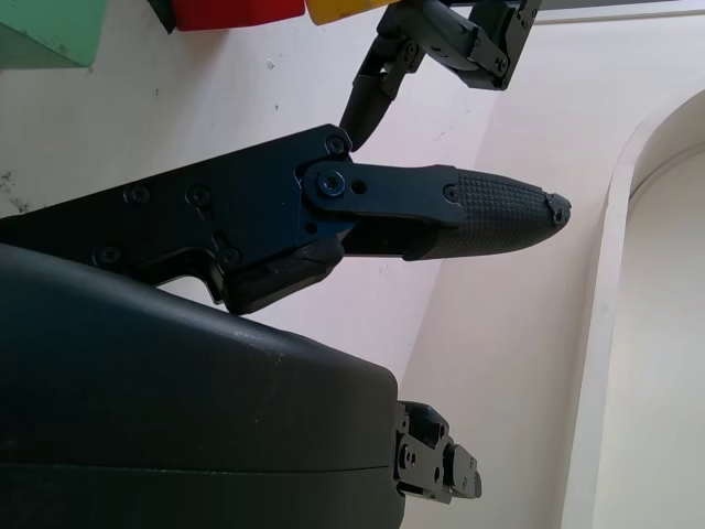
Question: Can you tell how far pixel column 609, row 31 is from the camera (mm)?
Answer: 930 mm

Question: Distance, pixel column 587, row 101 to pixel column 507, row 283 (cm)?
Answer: 44.2 cm

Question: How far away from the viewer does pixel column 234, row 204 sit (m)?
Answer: 0.079 m

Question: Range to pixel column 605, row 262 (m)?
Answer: 0.598 m

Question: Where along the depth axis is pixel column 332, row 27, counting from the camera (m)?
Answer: 0.333 m

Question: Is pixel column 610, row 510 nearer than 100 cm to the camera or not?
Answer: Yes

